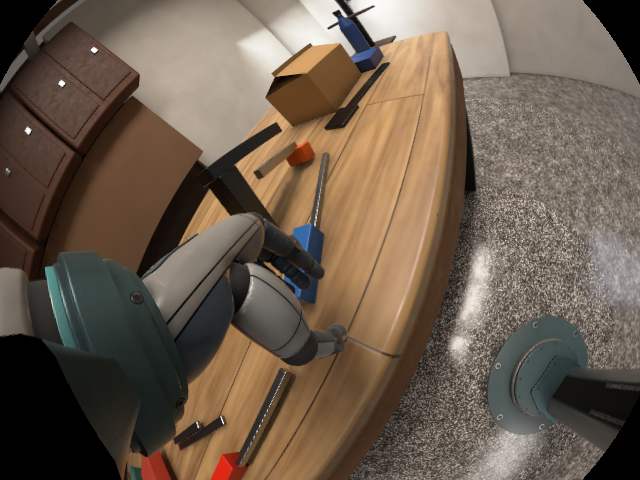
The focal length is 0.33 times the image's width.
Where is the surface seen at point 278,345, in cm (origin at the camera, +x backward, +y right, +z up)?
(-8.4, -1.8, -4.6)

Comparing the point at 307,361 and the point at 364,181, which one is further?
the point at 364,181

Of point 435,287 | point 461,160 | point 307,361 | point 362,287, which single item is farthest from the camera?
point 461,160

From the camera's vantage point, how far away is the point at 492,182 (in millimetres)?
973

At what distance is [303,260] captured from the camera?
0.554ft

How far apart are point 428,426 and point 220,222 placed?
1.160 m

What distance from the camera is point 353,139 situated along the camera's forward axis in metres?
0.375

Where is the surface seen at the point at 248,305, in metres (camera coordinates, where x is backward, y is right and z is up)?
(-0.075, -0.027, -0.025)

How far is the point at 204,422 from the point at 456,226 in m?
0.606

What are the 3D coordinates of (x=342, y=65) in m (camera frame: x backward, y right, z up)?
(-0.466, 0.064, 0.496)

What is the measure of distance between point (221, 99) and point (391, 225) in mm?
2329

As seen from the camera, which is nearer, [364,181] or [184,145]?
[364,181]

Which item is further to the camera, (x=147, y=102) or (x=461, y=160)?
(x=147, y=102)

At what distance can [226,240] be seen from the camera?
85 mm

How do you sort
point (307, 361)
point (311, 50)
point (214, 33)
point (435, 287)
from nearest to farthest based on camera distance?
point (307, 361)
point (435, 287)
point (311, 50)
point (214, 33)

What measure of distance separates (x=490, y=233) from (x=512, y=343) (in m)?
0.575

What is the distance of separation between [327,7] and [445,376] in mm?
3155

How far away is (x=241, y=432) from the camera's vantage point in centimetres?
21.2

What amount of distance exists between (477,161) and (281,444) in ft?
5.310

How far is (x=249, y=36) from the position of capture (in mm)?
1669

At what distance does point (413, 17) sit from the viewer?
1.096m

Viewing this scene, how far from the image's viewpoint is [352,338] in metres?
0.207

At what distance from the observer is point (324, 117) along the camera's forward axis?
50.5cm
